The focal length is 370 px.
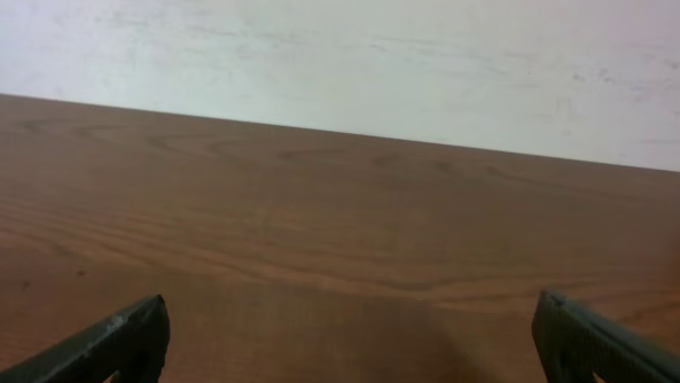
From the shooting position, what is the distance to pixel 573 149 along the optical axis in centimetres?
59.1

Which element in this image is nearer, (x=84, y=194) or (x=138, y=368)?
(x=138, y=368)

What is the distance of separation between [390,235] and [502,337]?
0.144 m

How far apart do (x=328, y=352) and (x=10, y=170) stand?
44.7 centimetres

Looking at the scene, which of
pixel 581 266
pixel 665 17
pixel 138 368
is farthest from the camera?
pixel 665 17

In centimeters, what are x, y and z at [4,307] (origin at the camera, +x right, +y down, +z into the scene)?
(-25.3, 8.8, 28.5)

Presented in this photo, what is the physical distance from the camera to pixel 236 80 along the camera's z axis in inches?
23.20

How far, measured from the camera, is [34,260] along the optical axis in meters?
0.328

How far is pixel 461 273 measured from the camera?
35.3cm

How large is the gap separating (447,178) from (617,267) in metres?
0.216

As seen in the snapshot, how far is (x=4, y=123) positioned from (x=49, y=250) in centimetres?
35.0

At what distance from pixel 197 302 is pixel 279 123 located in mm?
376

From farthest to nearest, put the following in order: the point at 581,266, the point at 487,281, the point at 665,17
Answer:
the point at 665,17 > the point at 581,266 > the point at 487,281

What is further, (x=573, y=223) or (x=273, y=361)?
(x=573, y=223)

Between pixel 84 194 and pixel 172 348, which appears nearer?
pixel 172 348

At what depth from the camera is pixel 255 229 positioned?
15.23 inches

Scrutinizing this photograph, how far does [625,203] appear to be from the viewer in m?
0.489

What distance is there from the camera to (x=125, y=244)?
353 millimetres

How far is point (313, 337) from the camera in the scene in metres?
0.282

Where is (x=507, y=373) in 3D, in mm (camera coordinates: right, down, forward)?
(122, 132, 267)

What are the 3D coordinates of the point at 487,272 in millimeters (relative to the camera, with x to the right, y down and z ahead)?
(144, 78, 357)

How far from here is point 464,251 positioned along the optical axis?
380 mm

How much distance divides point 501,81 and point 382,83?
0.179 meters
